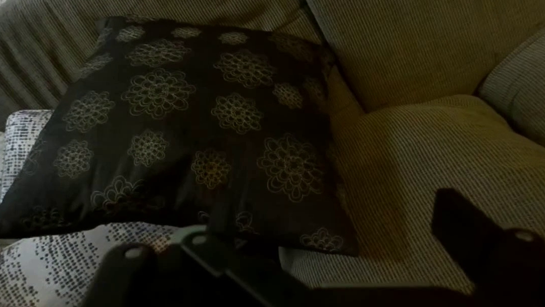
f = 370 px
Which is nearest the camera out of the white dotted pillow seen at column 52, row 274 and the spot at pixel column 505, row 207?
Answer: the spot at pixel column 505, row 207
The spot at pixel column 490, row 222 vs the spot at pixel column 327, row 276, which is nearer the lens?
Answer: the spot at pixel column 490, row 222
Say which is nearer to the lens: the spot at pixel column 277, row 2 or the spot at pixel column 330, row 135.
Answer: the spot at pixel column 330, row 135
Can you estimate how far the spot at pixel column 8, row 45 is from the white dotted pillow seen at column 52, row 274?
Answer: 478 mm
